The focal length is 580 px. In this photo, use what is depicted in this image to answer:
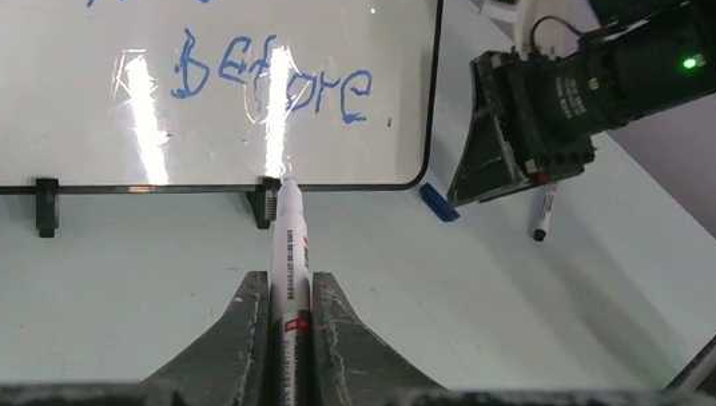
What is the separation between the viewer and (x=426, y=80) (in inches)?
19.07

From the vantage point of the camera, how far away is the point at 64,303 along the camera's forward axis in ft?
1.101

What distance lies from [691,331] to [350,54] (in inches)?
16.55

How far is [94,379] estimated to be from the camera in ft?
1.039

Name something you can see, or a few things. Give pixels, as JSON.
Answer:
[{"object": "white marker", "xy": [290, 243]}]

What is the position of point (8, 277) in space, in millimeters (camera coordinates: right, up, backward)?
(-214, -46, -331)

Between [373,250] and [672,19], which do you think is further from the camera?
[373,250]

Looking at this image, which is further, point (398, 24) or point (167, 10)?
point (398, 24)

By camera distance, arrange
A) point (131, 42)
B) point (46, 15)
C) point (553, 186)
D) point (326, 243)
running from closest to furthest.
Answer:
1. point (46, 15)
2. point (131, 42)
3. point (326, 243)
4. point (553, 186)

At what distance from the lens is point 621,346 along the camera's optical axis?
20.42 inches

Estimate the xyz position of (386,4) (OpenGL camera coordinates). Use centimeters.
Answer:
(2.1, 15.4, -45.5)

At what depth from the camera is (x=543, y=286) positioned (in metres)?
0.523

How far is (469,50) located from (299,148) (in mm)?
395

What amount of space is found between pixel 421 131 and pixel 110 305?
0.282 meters

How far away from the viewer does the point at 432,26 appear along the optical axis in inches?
18.83

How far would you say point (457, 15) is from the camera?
80.0 cm

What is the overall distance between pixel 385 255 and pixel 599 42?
0.214 metres

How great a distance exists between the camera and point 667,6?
357 millimetres
